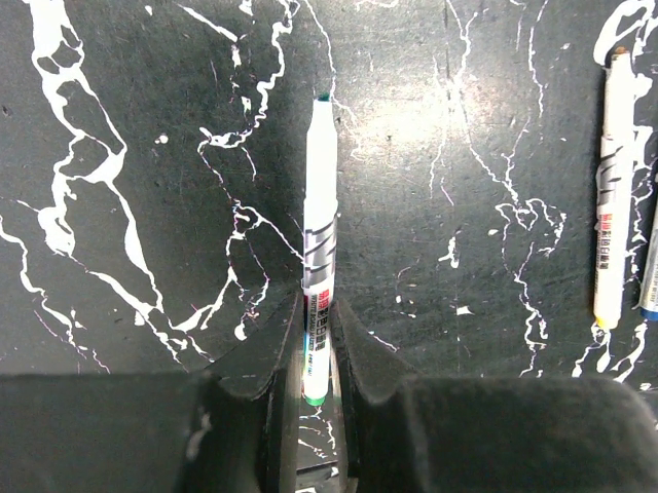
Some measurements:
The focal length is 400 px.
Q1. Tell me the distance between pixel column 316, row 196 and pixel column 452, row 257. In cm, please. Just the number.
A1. 8.8

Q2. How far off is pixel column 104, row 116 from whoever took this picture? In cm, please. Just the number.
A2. 13.5

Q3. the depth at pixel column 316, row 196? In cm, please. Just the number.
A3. 11.5

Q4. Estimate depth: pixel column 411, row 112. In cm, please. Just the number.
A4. 14.4

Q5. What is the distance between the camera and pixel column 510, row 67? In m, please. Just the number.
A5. 0.139

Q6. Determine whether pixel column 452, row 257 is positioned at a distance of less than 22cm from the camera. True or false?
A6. true

